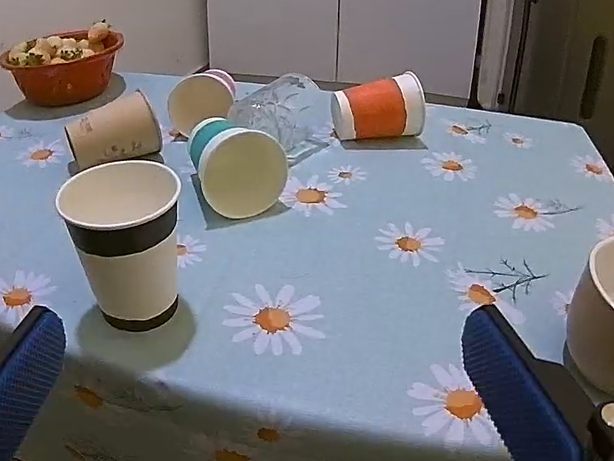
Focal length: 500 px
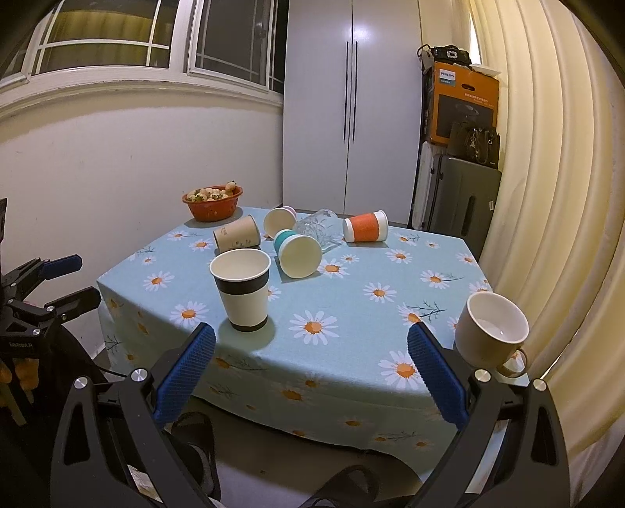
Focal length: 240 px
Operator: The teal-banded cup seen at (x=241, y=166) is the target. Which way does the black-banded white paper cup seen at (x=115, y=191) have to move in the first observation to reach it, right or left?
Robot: right
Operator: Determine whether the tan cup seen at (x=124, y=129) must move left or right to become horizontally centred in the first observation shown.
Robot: right
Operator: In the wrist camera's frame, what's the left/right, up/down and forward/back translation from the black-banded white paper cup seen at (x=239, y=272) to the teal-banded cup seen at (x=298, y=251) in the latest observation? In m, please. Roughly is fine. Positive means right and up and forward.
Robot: 0.07, 0.03, 0.10
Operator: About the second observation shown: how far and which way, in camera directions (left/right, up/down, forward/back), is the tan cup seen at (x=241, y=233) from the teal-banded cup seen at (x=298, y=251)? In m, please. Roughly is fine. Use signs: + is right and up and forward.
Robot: -0.12, 0.04, 0.08
